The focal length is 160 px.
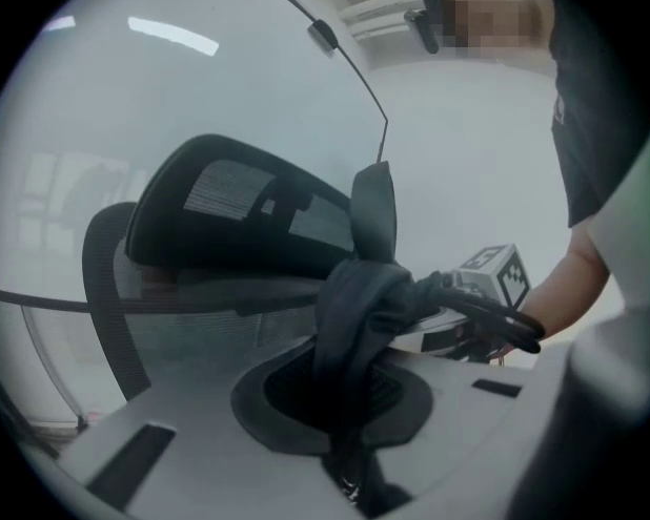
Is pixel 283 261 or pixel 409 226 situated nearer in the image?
pixel 283 261

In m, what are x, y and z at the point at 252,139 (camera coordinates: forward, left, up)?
(0.267, 0.151, 0.251)

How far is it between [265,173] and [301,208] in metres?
0.080

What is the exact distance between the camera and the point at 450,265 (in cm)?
58.8

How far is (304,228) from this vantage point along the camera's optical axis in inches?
10.86

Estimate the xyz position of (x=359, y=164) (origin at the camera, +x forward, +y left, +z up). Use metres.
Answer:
(0.566, -0.134, 0.381)

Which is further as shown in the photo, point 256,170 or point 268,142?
point 268,142

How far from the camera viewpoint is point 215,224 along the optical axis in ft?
0.614

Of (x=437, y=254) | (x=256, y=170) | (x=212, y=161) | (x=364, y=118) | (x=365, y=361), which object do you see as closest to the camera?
(x=365, y=361)

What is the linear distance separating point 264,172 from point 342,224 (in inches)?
6.51

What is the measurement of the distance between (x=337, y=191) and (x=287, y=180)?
0.306ft

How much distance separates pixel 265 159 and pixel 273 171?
0.073 ft

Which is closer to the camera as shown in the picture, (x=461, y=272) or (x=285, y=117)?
(x=461, y=272)

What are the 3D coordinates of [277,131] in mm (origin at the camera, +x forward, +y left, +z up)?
(298, 111, 295)

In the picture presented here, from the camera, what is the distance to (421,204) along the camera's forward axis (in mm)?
675

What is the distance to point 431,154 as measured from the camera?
641 mm

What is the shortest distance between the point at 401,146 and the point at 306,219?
87.4 cm

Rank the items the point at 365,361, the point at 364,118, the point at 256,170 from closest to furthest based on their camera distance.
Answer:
the point at 365,361 < the point at 256,170 < the point at 364,118

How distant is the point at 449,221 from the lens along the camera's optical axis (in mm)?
599

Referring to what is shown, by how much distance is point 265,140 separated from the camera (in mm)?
287

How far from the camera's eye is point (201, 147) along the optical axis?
5.11 inches

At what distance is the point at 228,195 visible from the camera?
18.3cm

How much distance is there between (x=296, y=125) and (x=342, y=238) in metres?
0.316
